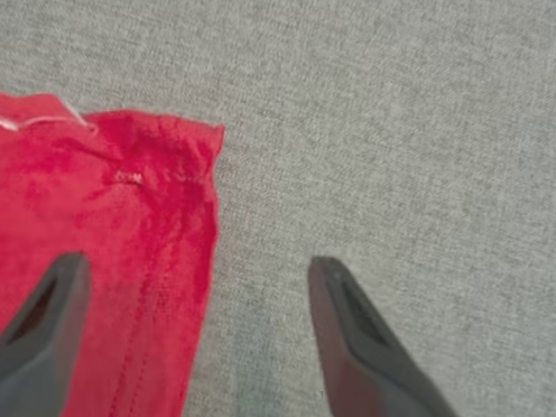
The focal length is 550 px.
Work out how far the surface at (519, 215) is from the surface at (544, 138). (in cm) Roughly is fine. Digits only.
3
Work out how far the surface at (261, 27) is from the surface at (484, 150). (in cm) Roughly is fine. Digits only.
8
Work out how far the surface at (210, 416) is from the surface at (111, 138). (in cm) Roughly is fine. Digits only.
8
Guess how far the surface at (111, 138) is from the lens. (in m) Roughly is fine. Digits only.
0.15
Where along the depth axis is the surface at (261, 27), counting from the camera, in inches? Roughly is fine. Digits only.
7
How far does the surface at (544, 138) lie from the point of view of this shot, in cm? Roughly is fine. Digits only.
20
